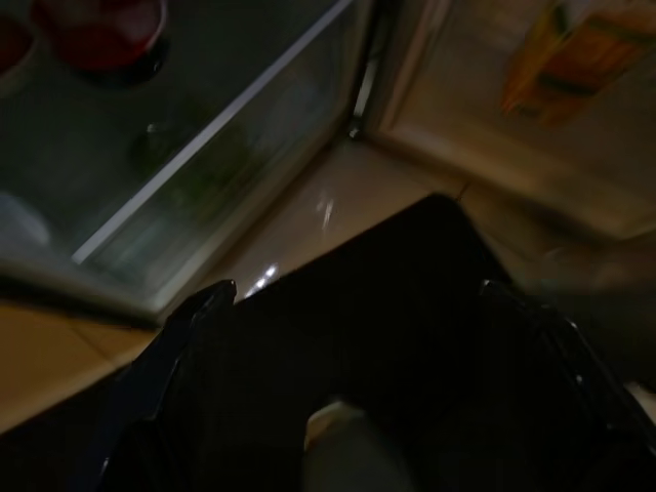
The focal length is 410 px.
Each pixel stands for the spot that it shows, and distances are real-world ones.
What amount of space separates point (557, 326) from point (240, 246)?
67.4 centimetres

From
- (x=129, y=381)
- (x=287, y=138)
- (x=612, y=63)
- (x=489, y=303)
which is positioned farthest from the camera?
(x=287, y=138)

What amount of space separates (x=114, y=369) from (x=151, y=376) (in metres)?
0.671

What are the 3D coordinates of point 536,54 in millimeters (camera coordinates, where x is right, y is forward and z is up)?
(241, 469, 221)

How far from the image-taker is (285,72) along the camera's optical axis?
502 millimetres

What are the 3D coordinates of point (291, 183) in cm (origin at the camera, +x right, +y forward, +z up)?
(-6.8, 77.5, 11.8)

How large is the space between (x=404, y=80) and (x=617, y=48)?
296 millimetres

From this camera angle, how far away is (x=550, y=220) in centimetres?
82.6

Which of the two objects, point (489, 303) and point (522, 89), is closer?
point (489, 303)

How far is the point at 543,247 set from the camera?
0.850m

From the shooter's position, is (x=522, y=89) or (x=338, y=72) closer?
(x=522, y=89)

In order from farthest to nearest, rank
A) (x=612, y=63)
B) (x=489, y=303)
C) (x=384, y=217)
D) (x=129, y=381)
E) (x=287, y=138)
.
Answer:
(x=384, y=217), (x=287, y=138), (x=612, y=63), (x=489, y=303), (x=129, y=381)

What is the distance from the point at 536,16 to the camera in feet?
1.541

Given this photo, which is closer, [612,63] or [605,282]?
[612,63]

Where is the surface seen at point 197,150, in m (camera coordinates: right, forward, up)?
(-0.141, 0.442, 0.104)

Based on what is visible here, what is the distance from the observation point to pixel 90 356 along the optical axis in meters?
0.641

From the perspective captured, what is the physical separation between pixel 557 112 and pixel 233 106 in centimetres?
40.5

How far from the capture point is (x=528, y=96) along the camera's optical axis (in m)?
0.514

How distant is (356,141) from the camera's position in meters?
0.847

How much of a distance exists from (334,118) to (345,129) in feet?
0.264

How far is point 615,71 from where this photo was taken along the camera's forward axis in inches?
17.11

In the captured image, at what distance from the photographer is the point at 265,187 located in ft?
2.207

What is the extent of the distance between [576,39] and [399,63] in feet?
0.828
